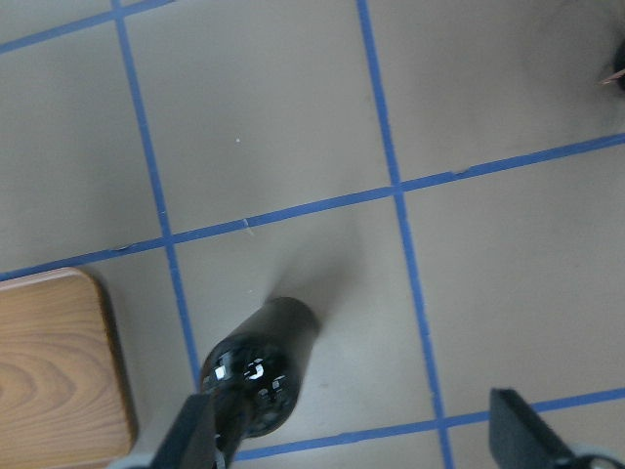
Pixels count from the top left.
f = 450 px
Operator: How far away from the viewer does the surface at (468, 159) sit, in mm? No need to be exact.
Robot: 436 millimetres
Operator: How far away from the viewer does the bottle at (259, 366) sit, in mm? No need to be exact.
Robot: 299 millimetres
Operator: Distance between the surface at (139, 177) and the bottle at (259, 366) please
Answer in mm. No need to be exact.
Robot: 271 millimetres
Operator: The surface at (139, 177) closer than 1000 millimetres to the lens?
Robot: Yes
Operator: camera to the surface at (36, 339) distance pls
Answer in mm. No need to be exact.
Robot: 495 millimetres
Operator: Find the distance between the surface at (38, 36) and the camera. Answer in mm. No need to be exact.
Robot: 475 millimetres
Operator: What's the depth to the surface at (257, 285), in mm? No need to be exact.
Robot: 466 millimetres
